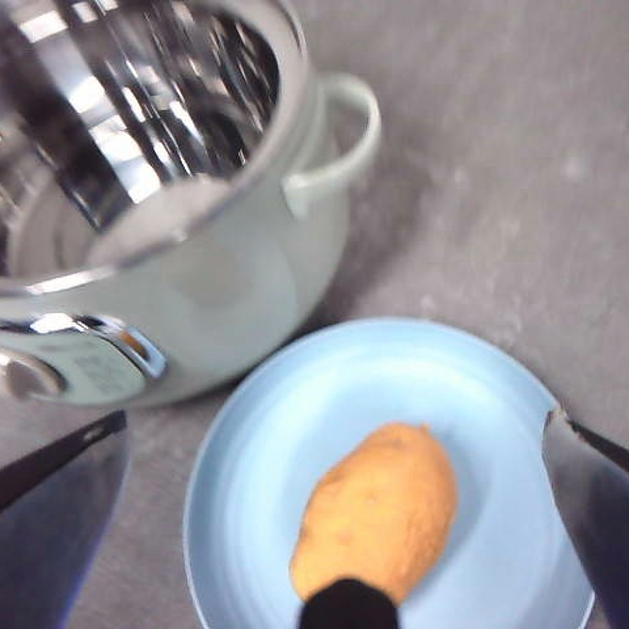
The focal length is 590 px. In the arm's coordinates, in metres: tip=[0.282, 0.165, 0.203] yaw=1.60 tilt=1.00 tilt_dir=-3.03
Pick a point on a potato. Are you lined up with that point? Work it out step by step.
Potato: at (380, 513)
Spot straight below the gripper: (376, 567)
Gap right in the picture ≈ 0.003 m
Gap up in the picture ≈ 0.021 m
Picture right, in the arm's axes = (cos(yaw), sin(yaw)) = (cos(1.60), sin(1.60)) = (-0.029, 1.000)
Picture up, in the arm's axes = (-sin(yaw), cos(yaw)) = (-1.000, -0.029)
Move = gap right × picture right + gap up × picture up = 0.003 × (-0.029, 1.000) + 0.021 × (-1.000, -0.029) = (-0.021, 0.002) m
Target = tip + move = (0.282, 0.165) + (-0.021, 0.002) = (0.261, 0.167) m
Length of the move = √((-0.021)² + 0.002²) = 0.021 m
Lined up (within 0.02 m)? 0.021 ≥ 0.02, so no
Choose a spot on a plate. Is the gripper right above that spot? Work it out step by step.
Plate: at (291, 434)
Spot straight below the gripper: (376, 567)
Gap right in the picture ≈ -0.049 m
Gap up in the picture ≈ 0.081 m
Picture right, in the arm's axes = (cos(yaw), sin(yaw)) = (cos(1.60), sin(1.60)) = (-0.029, 1.000)
Picture up, in the arm's axes = (-sin(yaw), cos(yaw)) = (-1.000, -0.029)
Move = gap right × picture right + gap up × picture up = -0.049 × (-0.029, 1.000) + 0.081 × (-1.000, -0.029) = (-0.080, -0.051) m
Target = tip + move = (0.282, 0.165) + (-0.080, -0.051) = (0.202, 0.114) m
Length of the move = √((-0.080)² + (-0.051)²) = 0.095 m
Lined up (within 0.02 m)? 0.095 ≥ 0.02, so no
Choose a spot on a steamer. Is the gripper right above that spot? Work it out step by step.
Steamer: at (108, 157)
Spot straight below the gripper: (376, 567)
Gap right in the picture ≈ -0.172 m
Gap up in the picture ≈ 0.257 m
Picture right, in the arm's axes = (cos(yaw), sin(yaw)) = (cos(1.60), sin(1.60)) = (-0.029, 1.000)
Picture up, in the arm's axes = (-sin(yaw), cos(yaw)) = (-1.000, -0.029)
Move = gap right × picture right + gap up × picture up = -0.172 × (-0.029, 1.000) + 0.257 × (-1.000, -0.029) = (-0.252, -0.179) m
Target = tip + move = (0.282, 0.165) + (-0.252, -0.179) = (0.030, -0.014) m
Length of the move = √((-0.252)² + (-0.179)²) = 0.309 m
Lined up (within 0.02 m)? 0.309 ≥ 0.02, so no
